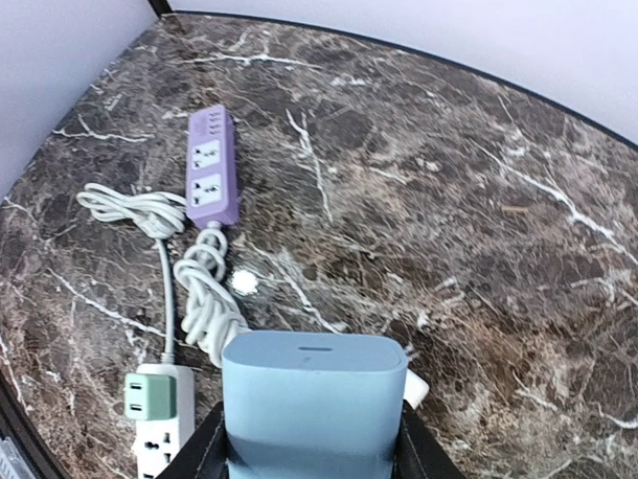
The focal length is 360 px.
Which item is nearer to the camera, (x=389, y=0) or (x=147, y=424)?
(x=147, y=424)

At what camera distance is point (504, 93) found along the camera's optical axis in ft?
1.29

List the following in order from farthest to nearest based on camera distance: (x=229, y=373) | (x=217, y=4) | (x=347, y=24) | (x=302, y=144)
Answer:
1. (x=217, y=4)
2. (x=347, y=24)
3. (x=302, y=144)
4. (x=229, y=373)

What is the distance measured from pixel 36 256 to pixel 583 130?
0.78 metres

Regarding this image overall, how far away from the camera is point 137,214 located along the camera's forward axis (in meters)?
0.38

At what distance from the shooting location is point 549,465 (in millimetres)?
233

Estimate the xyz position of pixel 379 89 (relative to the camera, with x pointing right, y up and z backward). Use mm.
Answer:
(77, 190, -425)

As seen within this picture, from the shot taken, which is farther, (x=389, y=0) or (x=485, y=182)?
(x=389, y=0)

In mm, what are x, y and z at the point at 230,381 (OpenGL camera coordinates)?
(-19, -31, -72)

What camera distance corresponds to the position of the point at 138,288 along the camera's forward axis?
0.37 m

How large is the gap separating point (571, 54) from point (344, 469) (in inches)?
18.92

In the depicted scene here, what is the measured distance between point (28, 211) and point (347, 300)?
0.54 meters

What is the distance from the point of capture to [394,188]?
0.37 meters

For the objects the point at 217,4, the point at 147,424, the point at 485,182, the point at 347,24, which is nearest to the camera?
the point at 147,424

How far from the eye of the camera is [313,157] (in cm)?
39.9

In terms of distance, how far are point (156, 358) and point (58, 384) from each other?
16.3 cm

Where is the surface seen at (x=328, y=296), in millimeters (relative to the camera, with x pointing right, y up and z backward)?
(9, -53, -334)

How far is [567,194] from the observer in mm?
329

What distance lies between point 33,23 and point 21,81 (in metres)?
0.11

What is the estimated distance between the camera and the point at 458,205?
1.138ft

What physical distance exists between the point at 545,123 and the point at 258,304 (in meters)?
0.40

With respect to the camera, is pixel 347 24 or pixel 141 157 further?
pixel 347 24

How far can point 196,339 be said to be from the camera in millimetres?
297
